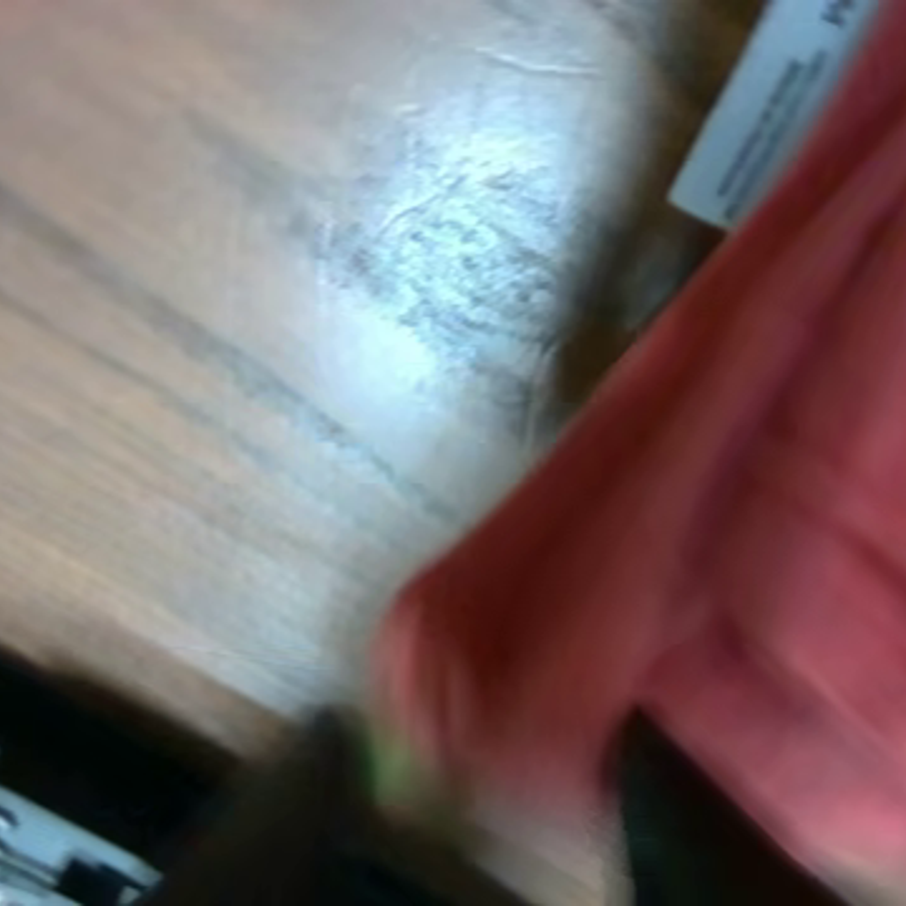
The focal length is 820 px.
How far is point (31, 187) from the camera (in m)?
0.131
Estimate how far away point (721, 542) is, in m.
0.125
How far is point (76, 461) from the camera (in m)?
0.166
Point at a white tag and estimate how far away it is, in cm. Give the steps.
Pixel: (708, 197)
Edges: (731, 79), (813, 122)
Size in pixels = √((813 - 731)² + (122 - 79)²) = 93 px
Real size ≈ 1.1 cm
Depth = focal length × real size / size in pixels = 820 × 1.1 / 93 = 9.7 cm
